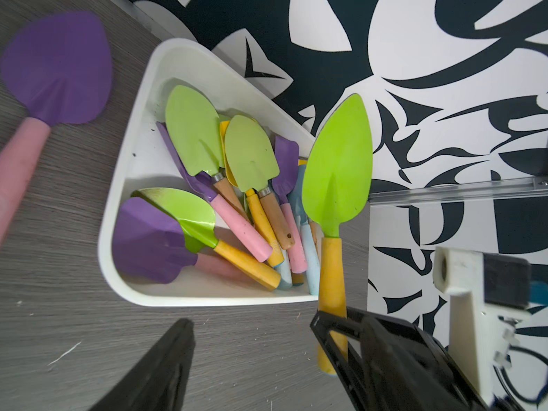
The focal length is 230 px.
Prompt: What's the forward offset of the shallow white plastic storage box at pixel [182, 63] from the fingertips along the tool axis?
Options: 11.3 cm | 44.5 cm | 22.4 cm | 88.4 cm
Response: 22.4 cm

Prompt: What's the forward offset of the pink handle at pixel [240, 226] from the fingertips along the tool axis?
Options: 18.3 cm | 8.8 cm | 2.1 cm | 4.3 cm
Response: 18.3 cm

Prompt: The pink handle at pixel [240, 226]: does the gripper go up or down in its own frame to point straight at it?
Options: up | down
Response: down

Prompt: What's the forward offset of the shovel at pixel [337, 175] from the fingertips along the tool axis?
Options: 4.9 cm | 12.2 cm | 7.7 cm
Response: 12.2 cm

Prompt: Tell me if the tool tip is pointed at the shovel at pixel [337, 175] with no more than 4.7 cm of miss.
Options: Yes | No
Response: No

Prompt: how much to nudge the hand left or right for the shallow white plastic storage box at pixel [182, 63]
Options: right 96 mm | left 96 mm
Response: left 96 mm

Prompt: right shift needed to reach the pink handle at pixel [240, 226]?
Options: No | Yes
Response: No

